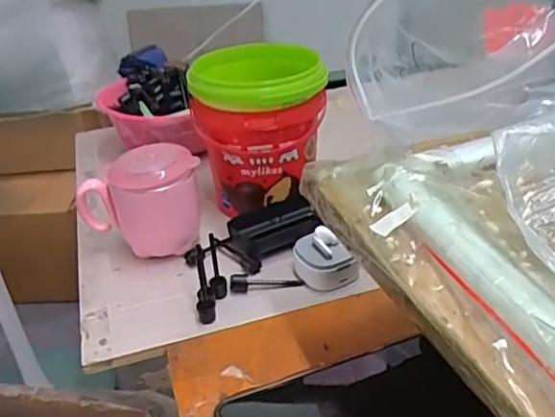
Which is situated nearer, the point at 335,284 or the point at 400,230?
the point at 400,230

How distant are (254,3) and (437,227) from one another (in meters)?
1.235

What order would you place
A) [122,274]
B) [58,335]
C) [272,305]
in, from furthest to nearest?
[58,335] > [122,274] > [272,305]

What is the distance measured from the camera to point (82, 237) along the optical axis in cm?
59.3

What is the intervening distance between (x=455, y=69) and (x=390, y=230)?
1.262 ft

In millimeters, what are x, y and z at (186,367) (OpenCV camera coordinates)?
(-67, 117, 417)

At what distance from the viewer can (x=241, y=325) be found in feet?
1.518

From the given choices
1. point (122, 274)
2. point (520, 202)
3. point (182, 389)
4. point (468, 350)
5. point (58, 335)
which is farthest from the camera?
point (58, 335)

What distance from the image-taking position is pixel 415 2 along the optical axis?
530mm

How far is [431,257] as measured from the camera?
27.9 cm

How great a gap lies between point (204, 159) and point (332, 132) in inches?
10.28

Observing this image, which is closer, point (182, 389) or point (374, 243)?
point (374, 243)

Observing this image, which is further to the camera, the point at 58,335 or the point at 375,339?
the point at 58,335

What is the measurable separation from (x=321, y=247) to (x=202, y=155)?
0.924 feet

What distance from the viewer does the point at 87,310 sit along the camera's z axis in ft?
1.602

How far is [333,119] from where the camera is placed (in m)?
0.879

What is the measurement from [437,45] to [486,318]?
0.440 metres

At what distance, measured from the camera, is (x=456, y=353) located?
235 millimetres

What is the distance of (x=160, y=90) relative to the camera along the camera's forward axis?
2.356 ft

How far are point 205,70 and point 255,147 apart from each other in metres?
0.103

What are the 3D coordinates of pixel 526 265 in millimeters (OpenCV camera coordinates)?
(115, 26, 260)

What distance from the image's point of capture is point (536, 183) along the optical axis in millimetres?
282

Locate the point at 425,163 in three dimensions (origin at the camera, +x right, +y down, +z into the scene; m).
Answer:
(0.089, -0.027, 0.341)
